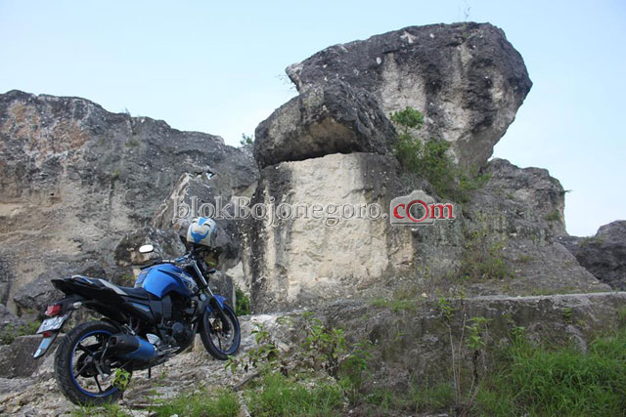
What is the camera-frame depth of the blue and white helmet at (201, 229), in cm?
490.2
